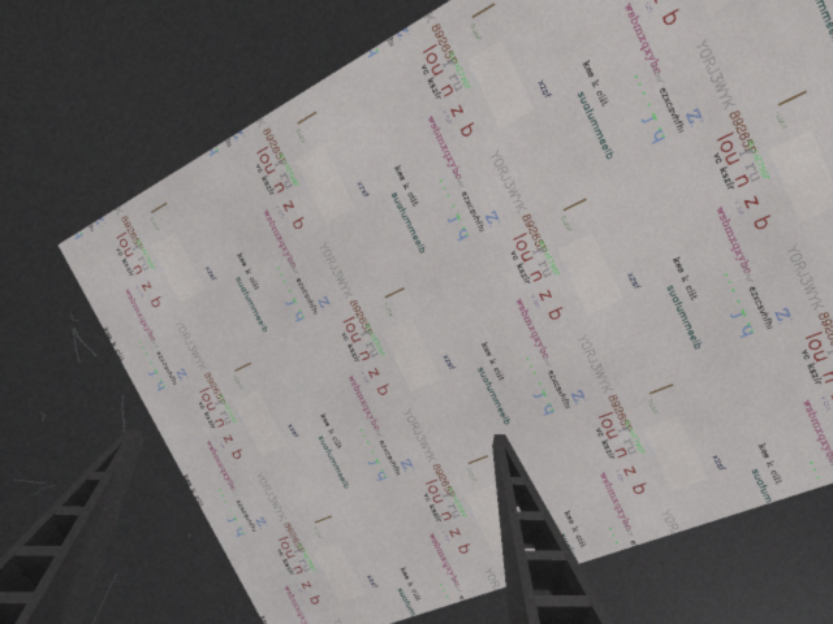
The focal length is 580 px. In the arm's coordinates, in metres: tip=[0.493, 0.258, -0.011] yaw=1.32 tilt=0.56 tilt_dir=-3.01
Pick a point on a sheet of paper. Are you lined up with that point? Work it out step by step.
Sheet of paper: at (490, 293)
Spot straight below the gripper: (401, 350)
Offset right in the picture ≈ 0.033 m
Offset up in the picture ≈ 0.025 m
Picture right, in the arm's axes = (cos(yaw), sin(yaw)) = (cos(1.32), sin(1.32)) = (0.248, 0.969)
Picture up, in the arm's axes = (-sin(yaw), cos(yaw)) = (-0.969, 0.248)
Move = offset right × picture right + offset up × picture up = 0.033 × (0.248, 0.969) + 0.025 × (-0.969, 0.248) = (-0.016, 0.038) m
New position = tip + move = (0.493, 0.258) + (-0.016, 0.038) = (0.477, 0.296) m
Distance to move = √((-0.016)² + 0.038²) = 0.041 m
Lined up (within 0.02 m)? 0.041 ≥ 0.02, so no
